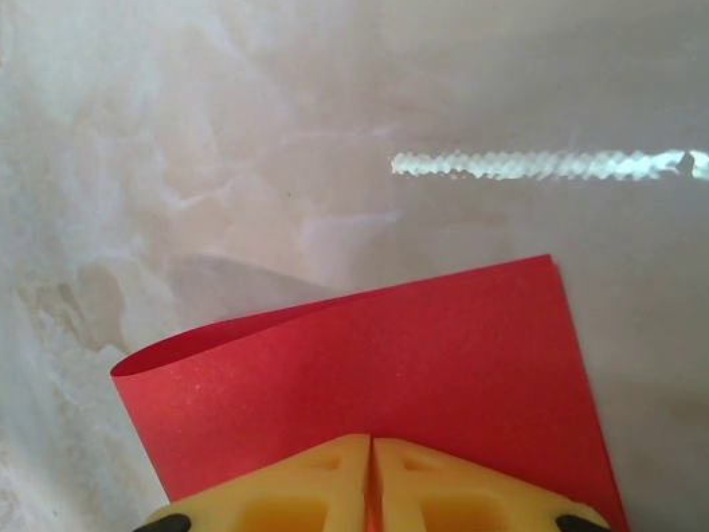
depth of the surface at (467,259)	3 inches
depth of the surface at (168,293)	5 inches
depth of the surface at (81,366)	7 inches
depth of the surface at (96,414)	7 inches
